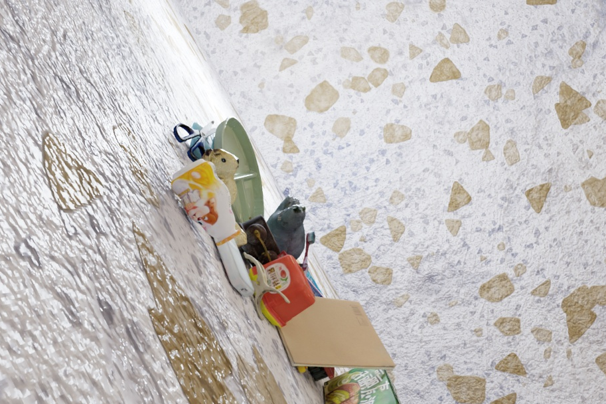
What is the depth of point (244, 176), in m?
1.121
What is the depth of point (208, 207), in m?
0.746
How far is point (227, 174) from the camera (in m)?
0.911
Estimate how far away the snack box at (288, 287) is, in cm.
94.9
